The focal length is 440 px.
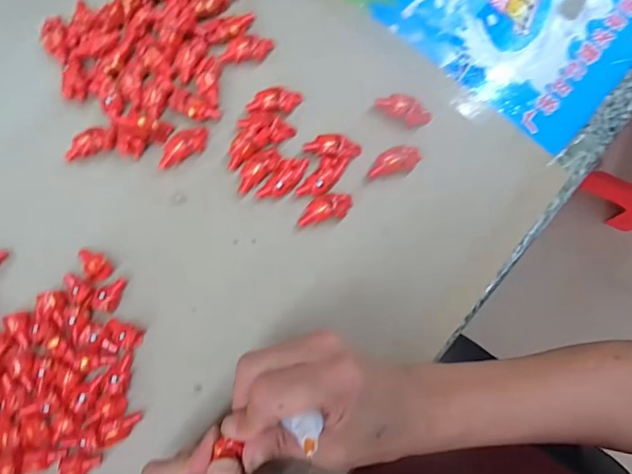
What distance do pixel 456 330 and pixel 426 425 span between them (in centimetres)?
8.7

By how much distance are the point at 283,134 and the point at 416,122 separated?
0.328 ft

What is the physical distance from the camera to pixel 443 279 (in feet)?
1.08

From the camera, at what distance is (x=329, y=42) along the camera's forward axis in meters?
0.34

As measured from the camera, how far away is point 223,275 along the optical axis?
1.018 feet

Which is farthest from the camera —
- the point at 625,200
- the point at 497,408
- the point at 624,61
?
the point at 625,200

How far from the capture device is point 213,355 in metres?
0.30

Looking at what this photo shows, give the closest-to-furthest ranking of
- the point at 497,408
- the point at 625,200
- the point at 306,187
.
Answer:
the point at 497,408 < the point at 306,187 < the point at 625,200

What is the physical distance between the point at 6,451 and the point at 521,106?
436 millimetres

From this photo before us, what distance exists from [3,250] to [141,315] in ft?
0.36

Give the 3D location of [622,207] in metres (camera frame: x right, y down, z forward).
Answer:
(0.680, -0.065, 0.989)

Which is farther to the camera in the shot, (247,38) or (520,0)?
(520,0)

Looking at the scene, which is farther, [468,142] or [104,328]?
[468,142]

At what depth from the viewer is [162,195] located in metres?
0.32

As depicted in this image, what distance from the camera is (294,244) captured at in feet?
1.03

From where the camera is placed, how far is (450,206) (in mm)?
337

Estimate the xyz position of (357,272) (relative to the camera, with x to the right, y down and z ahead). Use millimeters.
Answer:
(30, 26, 320)

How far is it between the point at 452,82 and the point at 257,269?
21.0 centimetres

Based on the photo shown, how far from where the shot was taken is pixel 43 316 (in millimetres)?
287

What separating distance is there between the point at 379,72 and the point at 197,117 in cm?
14.4

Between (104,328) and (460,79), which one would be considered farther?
(460,79)

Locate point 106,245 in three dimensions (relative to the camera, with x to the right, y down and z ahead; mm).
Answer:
(-151, 6, 311)

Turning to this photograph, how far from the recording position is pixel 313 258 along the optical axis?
31.6 centimetres
